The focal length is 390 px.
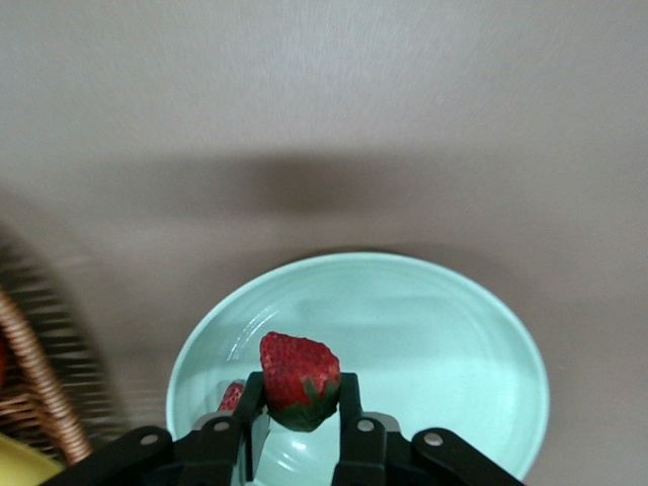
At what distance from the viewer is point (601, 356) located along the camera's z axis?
0.223m

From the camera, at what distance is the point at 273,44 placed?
170mm

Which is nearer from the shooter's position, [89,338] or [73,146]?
[73,146]

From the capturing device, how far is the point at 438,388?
22.4 centimetres

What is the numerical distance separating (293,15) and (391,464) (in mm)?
172

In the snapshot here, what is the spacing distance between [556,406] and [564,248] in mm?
102

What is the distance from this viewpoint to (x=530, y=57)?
0.172 metres

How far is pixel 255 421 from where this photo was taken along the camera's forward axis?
132mm

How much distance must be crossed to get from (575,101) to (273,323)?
0.181 m

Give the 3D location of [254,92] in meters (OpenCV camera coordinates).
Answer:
(-0.033, -0.070, 0.176)

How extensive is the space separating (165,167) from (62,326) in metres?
0.109

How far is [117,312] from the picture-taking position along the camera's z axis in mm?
211

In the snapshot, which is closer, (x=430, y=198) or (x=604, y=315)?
(x=430, y=198)

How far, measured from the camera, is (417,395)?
8.89 inches

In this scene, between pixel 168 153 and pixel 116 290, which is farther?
pixel 116 290

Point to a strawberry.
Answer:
[300,376]

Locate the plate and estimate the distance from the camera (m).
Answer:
(456, 343), 0.213 m

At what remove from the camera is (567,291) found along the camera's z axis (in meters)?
0.210

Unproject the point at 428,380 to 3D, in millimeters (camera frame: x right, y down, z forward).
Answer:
(58, 75, 222)
